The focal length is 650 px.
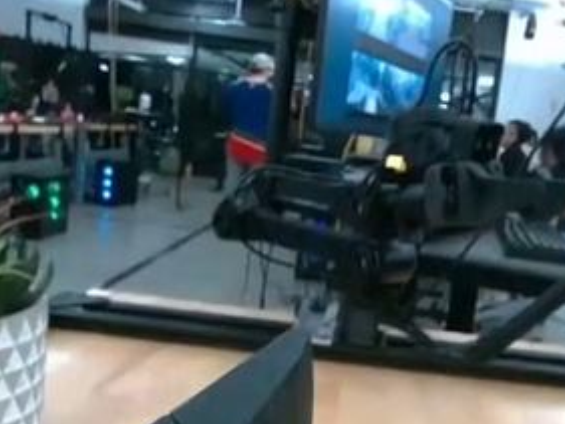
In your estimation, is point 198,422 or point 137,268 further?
point 137,268

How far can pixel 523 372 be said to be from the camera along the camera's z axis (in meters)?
0.74

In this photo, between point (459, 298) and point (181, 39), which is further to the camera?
point (181, 39)

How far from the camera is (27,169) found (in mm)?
5085

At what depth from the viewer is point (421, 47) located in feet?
5.59

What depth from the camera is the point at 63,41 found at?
5653 millimetres

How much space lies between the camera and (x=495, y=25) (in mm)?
4929

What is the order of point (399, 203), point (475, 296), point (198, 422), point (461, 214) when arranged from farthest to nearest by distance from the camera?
point (475, 296) > point (399, 203) > point (461, 214) > point (198, 422)

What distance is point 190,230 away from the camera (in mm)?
5195

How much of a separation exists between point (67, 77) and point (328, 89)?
4.73 meters

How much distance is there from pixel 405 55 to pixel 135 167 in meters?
4.41

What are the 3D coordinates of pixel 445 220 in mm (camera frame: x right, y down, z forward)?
(154, 7, 597)

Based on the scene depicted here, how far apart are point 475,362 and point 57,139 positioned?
510.5 centimetres

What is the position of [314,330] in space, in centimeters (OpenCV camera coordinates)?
(4.3, 14.9, 81.7)

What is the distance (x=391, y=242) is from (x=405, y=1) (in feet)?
3.37

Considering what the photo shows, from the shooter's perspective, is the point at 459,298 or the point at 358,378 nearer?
the point at 358,378

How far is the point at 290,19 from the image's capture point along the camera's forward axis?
140.2cm

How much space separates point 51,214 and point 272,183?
14.735 feet

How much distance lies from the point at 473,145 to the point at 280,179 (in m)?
0.31

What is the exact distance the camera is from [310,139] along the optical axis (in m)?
1.32

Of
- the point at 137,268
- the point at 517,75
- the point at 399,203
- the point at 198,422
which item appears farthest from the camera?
the point at 517,75

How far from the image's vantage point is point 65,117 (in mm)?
5523

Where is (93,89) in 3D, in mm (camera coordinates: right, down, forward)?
(-1514, -1003, 5694)
